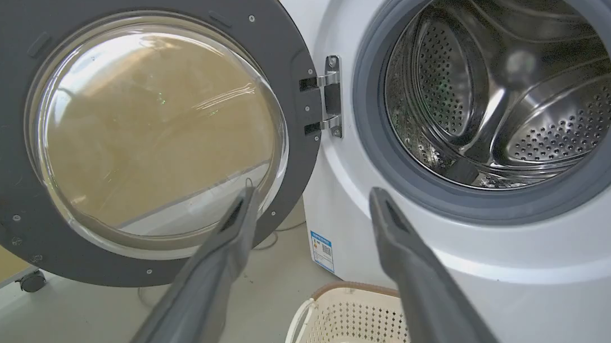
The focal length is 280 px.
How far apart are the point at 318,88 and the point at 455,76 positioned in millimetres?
442

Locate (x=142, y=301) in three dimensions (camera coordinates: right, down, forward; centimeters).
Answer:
(-44.2, 35.3, 72.6)

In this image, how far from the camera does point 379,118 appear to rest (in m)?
0.486

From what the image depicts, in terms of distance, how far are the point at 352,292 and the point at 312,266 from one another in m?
0.264

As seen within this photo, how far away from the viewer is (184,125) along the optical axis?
347 mm

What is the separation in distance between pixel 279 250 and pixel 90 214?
58.4 cm

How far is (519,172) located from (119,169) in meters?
0.800

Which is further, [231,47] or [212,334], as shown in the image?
[231,47]

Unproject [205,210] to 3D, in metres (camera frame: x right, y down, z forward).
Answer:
(-0.143, 0.056, 0.392)

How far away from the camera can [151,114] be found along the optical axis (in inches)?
12.96

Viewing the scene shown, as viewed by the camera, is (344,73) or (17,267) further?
(17,267)

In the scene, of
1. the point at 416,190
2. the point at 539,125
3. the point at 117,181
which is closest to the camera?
the point at 117,181

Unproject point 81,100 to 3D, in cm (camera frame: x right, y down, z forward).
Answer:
(-24.4, -7.8, 29.6)

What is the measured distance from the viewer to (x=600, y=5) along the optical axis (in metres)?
0.225

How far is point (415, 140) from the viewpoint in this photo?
73.1cm

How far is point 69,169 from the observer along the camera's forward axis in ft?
1.020

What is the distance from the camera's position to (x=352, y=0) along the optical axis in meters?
0.393

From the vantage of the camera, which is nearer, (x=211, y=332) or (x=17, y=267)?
(x=211, y=332)

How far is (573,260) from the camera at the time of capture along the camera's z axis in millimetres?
316

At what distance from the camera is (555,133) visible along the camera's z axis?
1.860 feet

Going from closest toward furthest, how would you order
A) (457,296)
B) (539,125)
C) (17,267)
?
(457,296), (539,125), (17,267)

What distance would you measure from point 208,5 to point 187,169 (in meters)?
0.203

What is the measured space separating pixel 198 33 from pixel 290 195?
0.916ft
